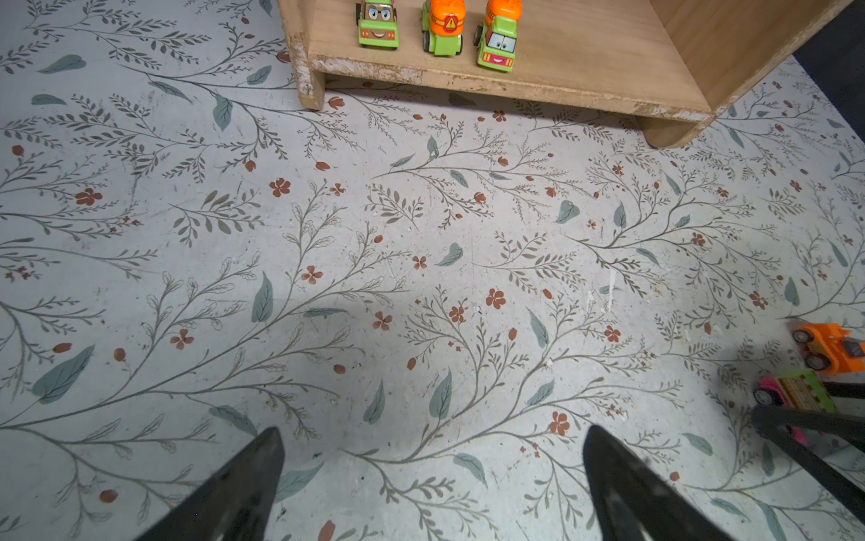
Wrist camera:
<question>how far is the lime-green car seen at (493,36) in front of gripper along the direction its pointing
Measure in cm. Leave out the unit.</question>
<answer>22.2</answer>
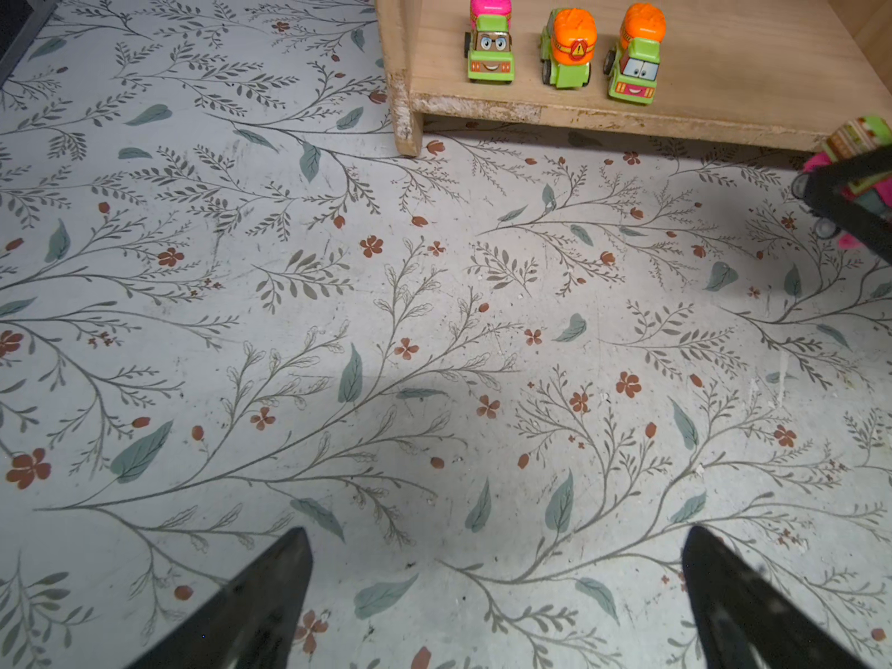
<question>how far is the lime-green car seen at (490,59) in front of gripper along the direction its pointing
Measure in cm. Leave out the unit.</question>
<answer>21.8</answer>
